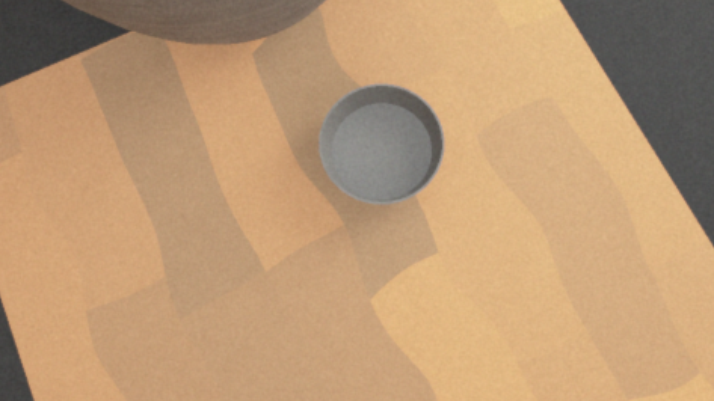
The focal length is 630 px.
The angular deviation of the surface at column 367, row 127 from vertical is 90°.
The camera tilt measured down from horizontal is 79°.
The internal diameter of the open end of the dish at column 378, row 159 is 2.3 in.
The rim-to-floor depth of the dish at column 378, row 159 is 0.6 in.
